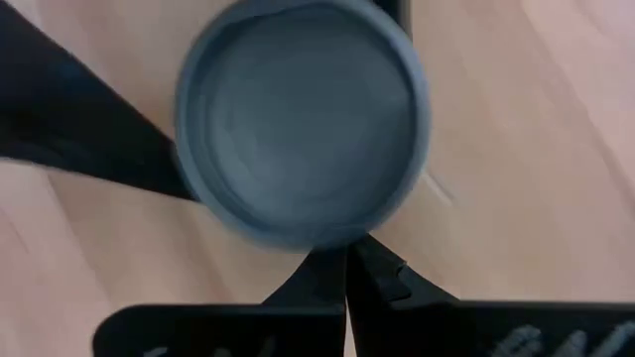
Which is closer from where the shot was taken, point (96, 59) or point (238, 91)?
point (238, 91)

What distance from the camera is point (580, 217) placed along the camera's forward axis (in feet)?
0.327

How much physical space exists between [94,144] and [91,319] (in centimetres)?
8.5

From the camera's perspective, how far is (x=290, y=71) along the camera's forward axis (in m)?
0.089

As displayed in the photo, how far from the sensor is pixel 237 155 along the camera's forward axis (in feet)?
0.307

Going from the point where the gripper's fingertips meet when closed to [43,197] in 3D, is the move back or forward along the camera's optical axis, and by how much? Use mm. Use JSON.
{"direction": "forward", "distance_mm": 21}

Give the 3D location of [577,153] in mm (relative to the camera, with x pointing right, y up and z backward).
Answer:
(82, 9, -99)

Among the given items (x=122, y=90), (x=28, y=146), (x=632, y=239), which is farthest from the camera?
(x=122, y=90)

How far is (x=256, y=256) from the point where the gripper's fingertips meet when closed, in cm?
3.3

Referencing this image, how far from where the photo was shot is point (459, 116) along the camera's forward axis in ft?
0.343

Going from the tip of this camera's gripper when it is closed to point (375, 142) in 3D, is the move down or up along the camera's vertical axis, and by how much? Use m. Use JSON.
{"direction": "up", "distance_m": 0.030}

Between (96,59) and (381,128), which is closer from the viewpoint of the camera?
(381,128)

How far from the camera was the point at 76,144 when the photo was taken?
0.080 meters

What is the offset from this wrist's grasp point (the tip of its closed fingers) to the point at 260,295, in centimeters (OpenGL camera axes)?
(-3.0, -2.3, -0.7)

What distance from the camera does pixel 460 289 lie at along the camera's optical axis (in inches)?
4.13

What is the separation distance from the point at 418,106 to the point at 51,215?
5.73 inches

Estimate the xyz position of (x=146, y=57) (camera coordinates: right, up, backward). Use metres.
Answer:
(-0.064, 0.047, -0.122)

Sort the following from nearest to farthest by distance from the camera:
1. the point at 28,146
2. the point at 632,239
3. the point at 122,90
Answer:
the point at 28,146 → the point at 632,239 → the point at 122,90

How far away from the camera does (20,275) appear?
133 millimetres

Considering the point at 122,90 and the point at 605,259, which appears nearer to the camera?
the point at 605,259

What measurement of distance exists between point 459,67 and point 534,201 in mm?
49

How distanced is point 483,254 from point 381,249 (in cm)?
4.3

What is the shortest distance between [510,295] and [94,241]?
152mm

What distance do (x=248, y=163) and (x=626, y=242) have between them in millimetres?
117

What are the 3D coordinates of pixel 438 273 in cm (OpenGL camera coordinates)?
(4.1, -3.0, -10.6)

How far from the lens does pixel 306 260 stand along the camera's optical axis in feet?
0.255

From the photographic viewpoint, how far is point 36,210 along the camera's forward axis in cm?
13.1
